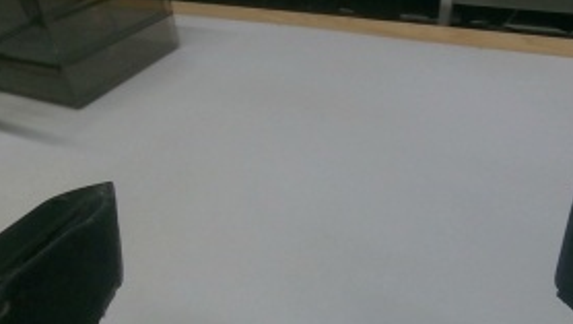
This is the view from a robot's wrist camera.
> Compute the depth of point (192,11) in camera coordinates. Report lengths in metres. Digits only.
0.58
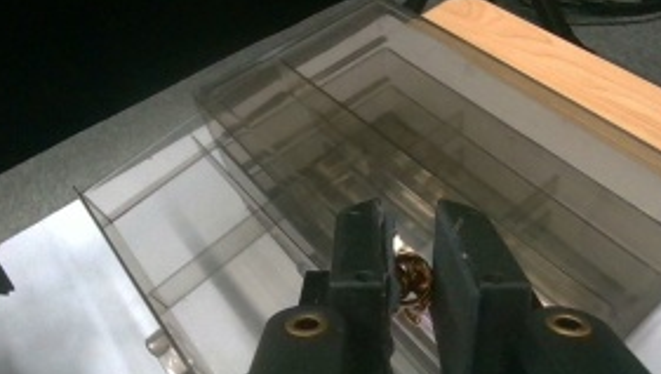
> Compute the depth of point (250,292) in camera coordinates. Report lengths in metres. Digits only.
0.33
